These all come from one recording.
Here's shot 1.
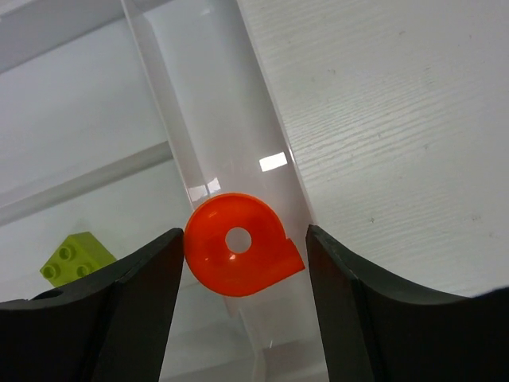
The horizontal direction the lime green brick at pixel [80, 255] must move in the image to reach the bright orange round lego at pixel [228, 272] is right.
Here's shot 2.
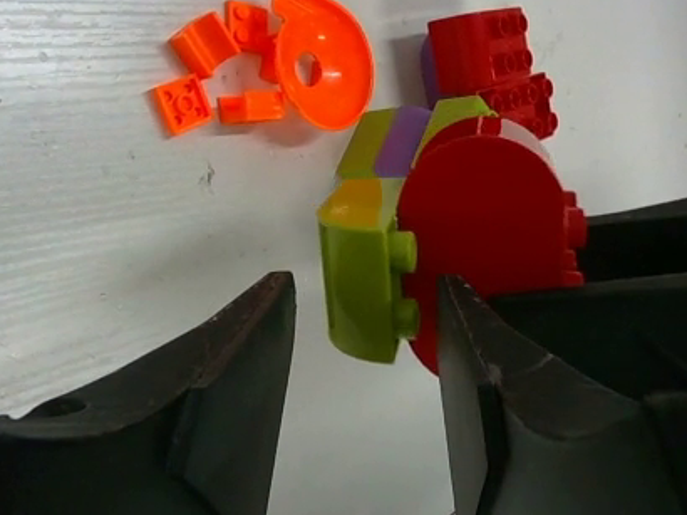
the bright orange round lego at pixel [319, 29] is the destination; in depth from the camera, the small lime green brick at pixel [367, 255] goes farther
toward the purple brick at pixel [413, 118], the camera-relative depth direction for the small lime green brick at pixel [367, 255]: farther
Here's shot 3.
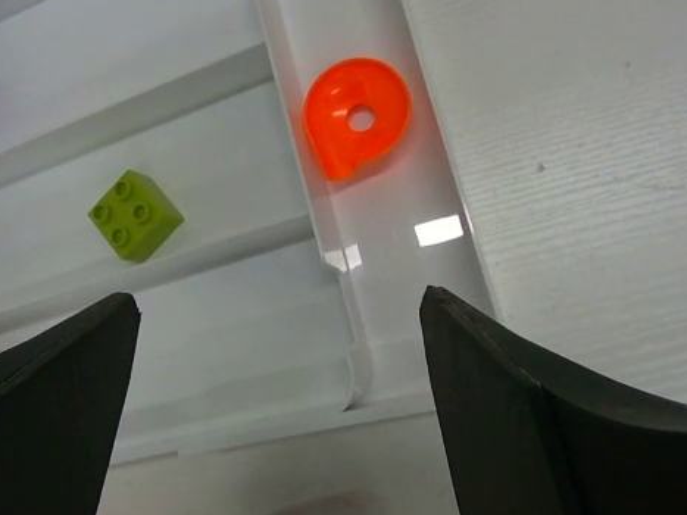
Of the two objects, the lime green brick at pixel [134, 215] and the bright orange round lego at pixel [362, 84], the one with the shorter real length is the lime green brick.
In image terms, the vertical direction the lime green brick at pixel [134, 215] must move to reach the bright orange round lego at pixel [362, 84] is up.
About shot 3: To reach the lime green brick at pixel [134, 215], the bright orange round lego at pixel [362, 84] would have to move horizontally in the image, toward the left.
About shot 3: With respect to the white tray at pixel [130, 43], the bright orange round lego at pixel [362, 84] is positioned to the right in the frame.
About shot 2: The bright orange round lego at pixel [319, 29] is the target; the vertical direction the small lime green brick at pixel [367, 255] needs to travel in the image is up.
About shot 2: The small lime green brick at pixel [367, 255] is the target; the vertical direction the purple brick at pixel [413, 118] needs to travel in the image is down.
